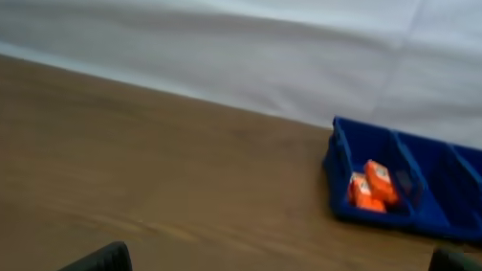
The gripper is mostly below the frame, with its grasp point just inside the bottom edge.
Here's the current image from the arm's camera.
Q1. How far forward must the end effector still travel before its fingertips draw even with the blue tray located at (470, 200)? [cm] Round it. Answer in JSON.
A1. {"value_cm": 29}

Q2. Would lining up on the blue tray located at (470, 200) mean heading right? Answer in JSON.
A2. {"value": true}

